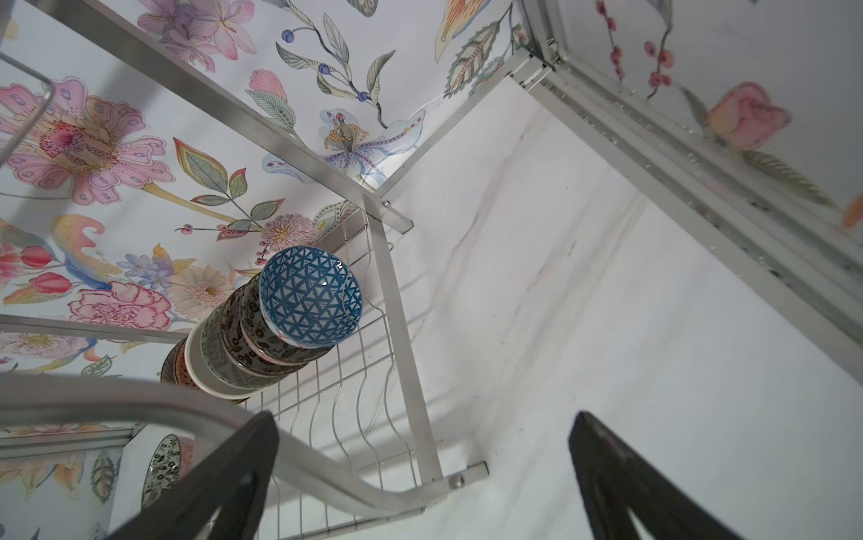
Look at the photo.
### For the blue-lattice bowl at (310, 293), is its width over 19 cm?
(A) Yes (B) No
B

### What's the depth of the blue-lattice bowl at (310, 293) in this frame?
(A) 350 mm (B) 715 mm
A

